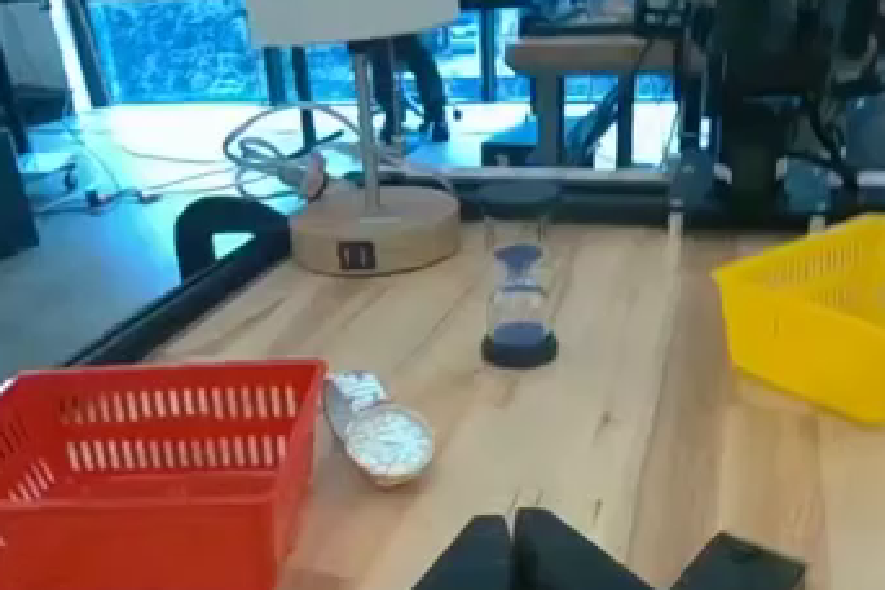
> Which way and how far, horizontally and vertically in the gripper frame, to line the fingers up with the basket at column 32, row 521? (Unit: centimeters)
15.6 cm left, 8.8 cm down.
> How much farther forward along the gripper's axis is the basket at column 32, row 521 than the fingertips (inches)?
Approximately 6.7 in.
